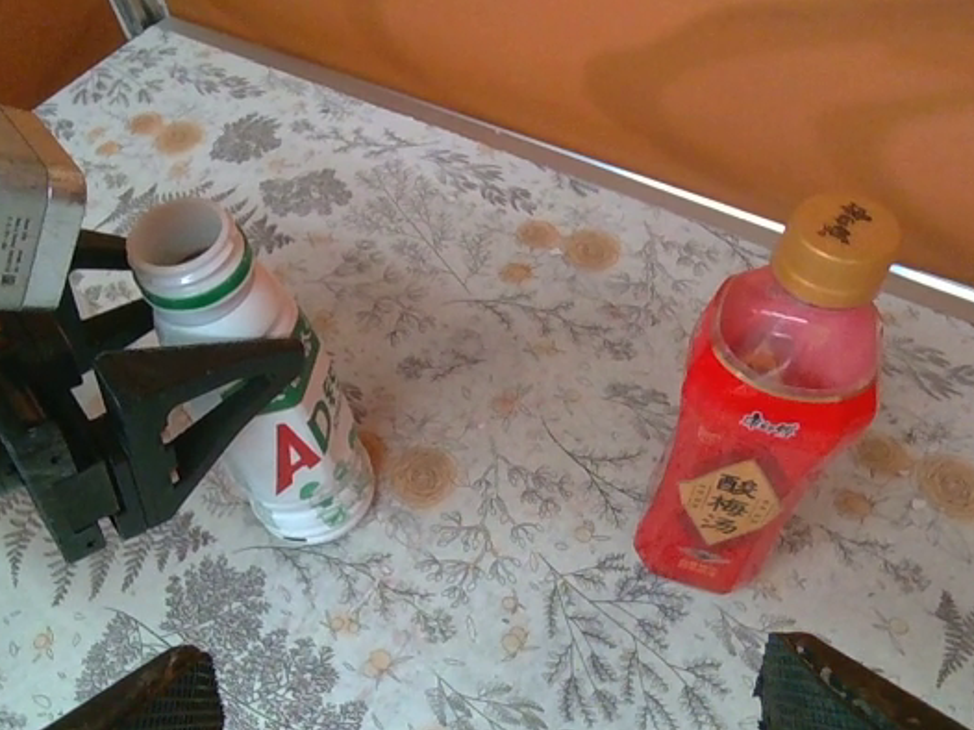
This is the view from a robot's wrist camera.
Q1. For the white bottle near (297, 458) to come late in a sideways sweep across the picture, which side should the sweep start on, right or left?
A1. right

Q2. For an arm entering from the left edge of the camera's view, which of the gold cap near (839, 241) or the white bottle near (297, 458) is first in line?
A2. the white bottle

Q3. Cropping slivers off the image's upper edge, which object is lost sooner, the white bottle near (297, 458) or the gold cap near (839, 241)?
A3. the gold cap

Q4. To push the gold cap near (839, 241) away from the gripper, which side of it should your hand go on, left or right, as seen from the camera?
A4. left

